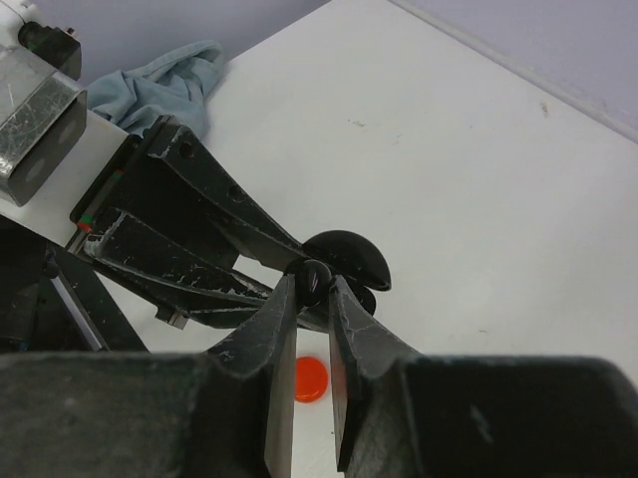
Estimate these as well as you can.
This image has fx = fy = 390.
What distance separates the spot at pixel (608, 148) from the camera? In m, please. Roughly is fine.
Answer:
0.57 m
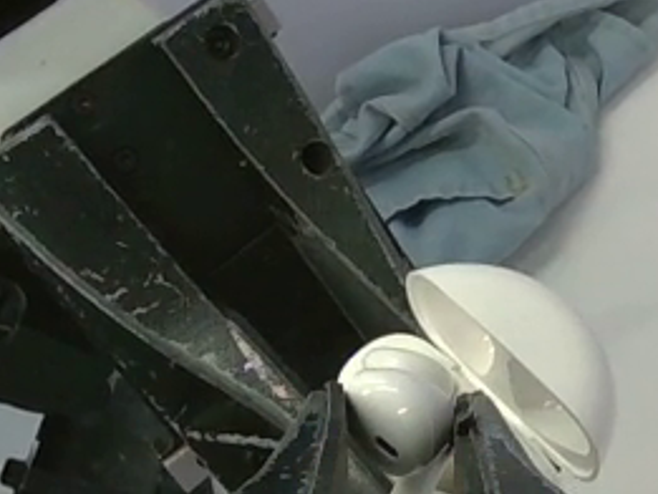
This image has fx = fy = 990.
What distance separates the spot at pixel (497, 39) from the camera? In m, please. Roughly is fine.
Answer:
0.70 m
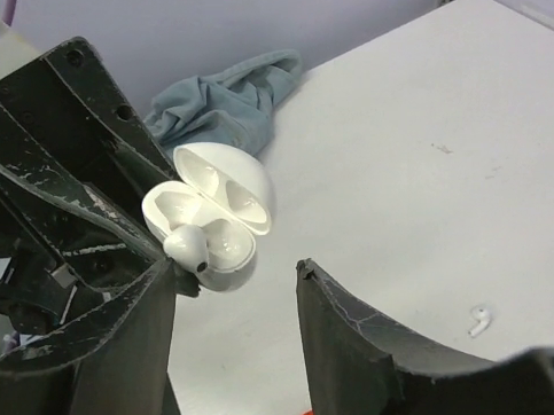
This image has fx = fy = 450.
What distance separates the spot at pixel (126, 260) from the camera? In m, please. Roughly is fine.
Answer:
0.19 m
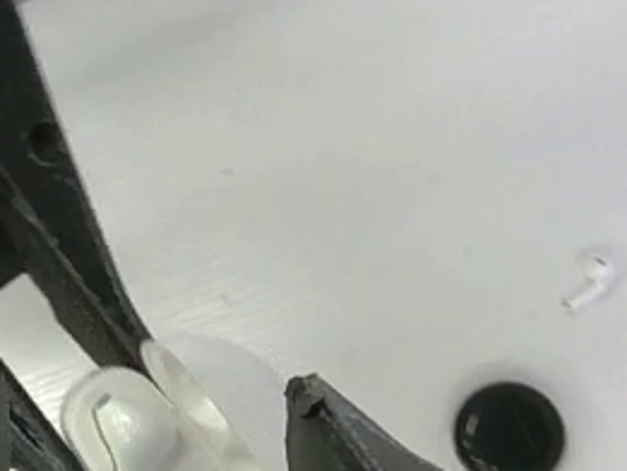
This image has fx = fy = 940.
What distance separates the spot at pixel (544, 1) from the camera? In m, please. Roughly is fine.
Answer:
0.52 m
